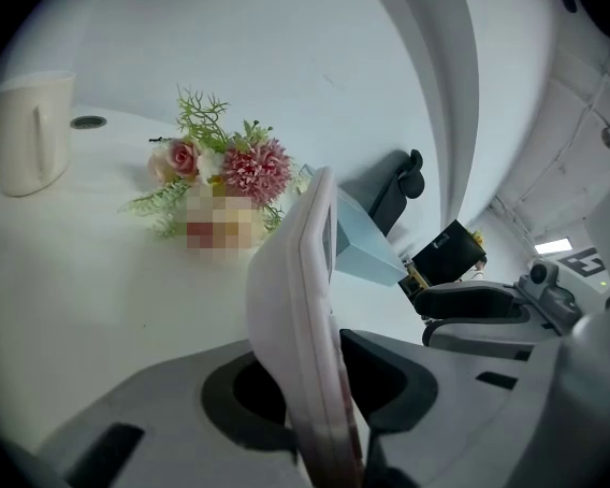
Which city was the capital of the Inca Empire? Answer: Cusco was the capital of the Inca Empire.
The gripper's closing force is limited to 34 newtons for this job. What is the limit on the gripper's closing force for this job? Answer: The closing force is limited to 34 newtons.
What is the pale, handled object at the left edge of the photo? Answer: It is a mug.
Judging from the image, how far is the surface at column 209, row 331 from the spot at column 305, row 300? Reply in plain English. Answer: Just about 8.4cm.
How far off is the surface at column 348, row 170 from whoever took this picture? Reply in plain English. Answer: It's about 63.9cm away.
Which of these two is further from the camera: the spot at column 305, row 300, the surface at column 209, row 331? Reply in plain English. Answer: The surface at column 209, row 331 is deeper.
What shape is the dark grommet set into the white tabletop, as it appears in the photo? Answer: It appears as a flattened oval.
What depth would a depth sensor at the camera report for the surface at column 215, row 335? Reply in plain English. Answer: Its depth is about 9.8cm.
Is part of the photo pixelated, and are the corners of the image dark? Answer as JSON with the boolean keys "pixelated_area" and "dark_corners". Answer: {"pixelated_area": true, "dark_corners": true}
